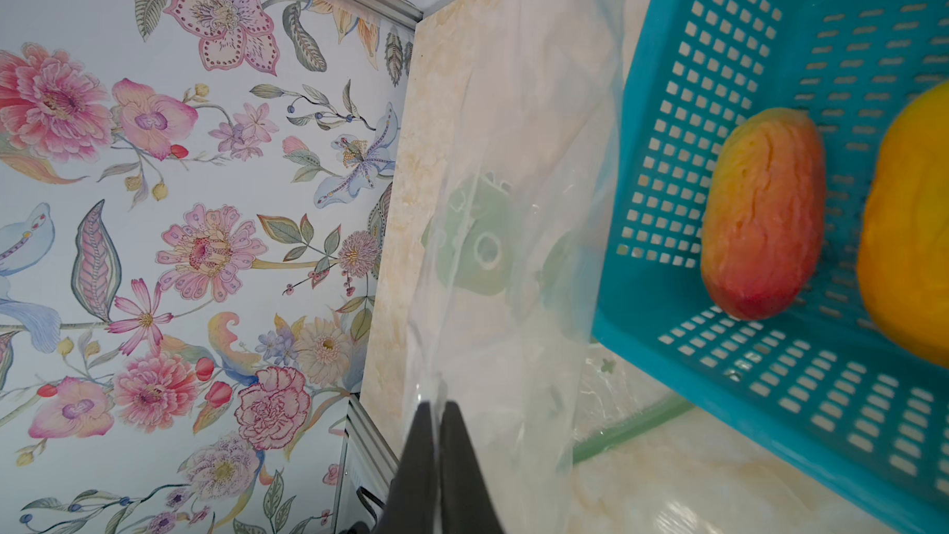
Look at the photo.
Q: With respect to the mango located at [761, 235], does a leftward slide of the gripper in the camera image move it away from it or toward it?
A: away from it
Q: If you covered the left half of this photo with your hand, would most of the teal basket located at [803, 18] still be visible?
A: yes
